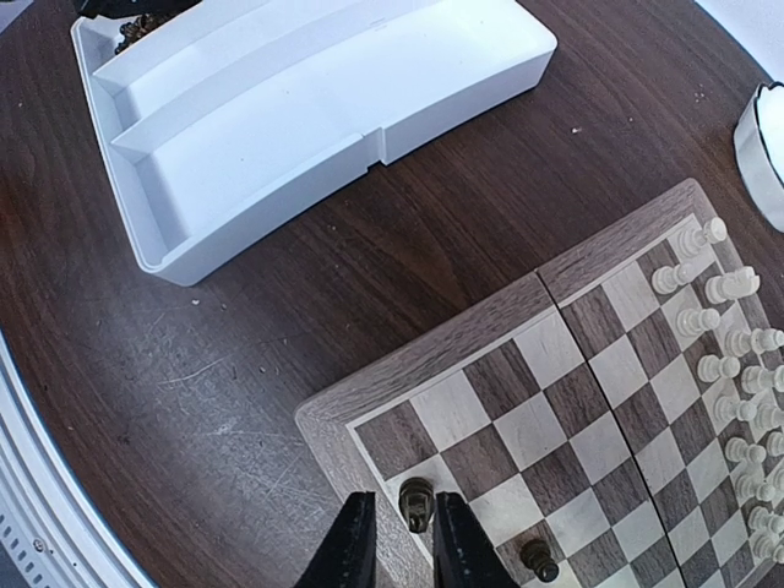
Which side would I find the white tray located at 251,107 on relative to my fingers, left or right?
Left.
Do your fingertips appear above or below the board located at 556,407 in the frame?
Below.
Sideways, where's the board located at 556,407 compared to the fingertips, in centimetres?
7.8 centimetres right.
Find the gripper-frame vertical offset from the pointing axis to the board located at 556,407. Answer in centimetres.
4.4 centimetres down.
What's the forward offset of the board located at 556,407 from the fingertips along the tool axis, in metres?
Approx. 0.091 metres.
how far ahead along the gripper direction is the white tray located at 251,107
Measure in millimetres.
Approx. 212 millimetres.
